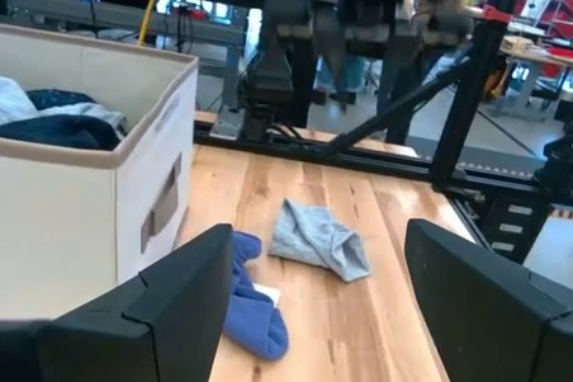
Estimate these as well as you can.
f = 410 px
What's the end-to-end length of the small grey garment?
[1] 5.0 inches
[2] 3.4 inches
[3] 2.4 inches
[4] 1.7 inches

1

